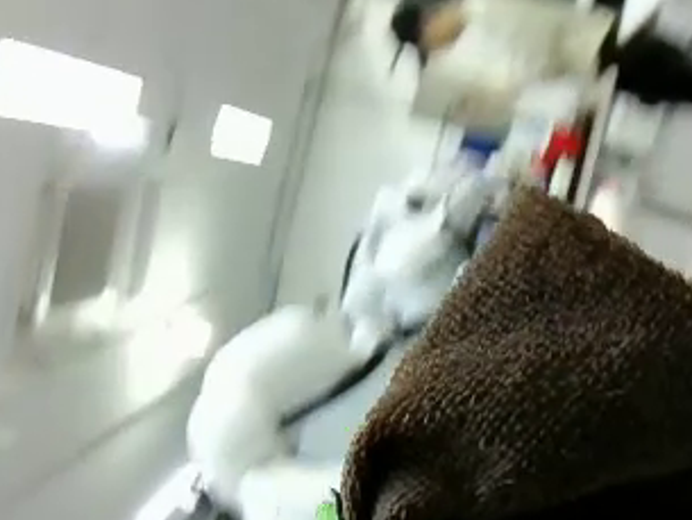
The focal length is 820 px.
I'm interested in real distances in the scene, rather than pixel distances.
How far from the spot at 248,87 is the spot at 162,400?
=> 174.7 centimeters
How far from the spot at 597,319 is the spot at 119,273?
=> 346.0 centimeters
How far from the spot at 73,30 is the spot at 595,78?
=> 170.0 centimeters
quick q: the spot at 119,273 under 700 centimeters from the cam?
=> yes
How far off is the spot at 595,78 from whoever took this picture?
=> 229.5 centimeters
